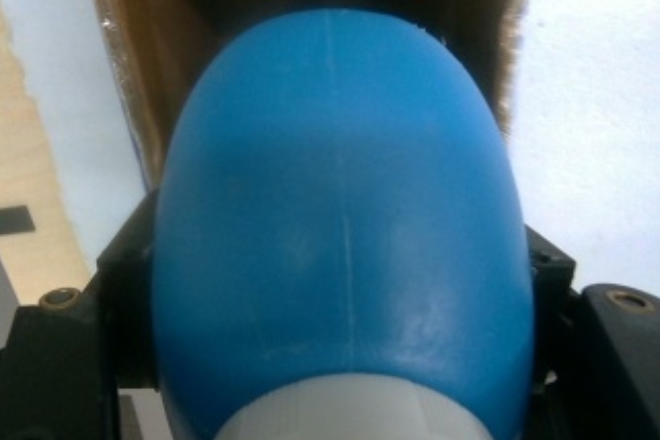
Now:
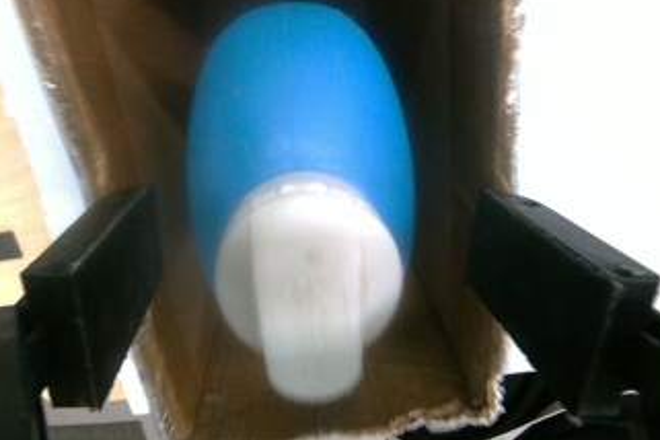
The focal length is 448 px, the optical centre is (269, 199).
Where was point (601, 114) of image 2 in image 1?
[585, 111]
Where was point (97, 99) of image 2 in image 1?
[153, 91]
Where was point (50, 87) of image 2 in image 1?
[119, 80]
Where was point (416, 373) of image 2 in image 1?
hidden
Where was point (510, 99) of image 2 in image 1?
[508, 104]
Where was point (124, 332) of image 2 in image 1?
on the gripper
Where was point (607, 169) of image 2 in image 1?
[588, 162]
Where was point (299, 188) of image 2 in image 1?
moved
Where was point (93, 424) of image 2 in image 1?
hidden
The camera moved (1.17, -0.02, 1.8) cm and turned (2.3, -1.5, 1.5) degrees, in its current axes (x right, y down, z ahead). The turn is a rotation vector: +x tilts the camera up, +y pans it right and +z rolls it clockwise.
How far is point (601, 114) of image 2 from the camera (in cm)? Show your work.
In image 1: (585, 111)
Lens distortion: small
Corrected for the turn = (585, 111) rotated by (-2.3, 1.5, -1.5) degrees = (598, 120)
Shift in y = 120 - 114 = 6 px, too small to triangulate
Depth ≈ 25.0 cm
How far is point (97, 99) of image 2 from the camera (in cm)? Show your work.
In image 1: (153, 91)
Lens distortion: small
Corrected for the turn = (153, 91) rotated by (-2.3, 1.5, -1.5) degrees = (164, 113)
Shift in x = 164 - 97 = 67 px
Pixels from centre = 164 - 269 = -105 px
Depth = (focal length × move right - pixels from centre × move ahead) / shift = (448 × 1.17 - (-105) × 1.8) / 67 = (524.16 - (-189)) / 67 = 713.16 / 67 = 10.6 cm
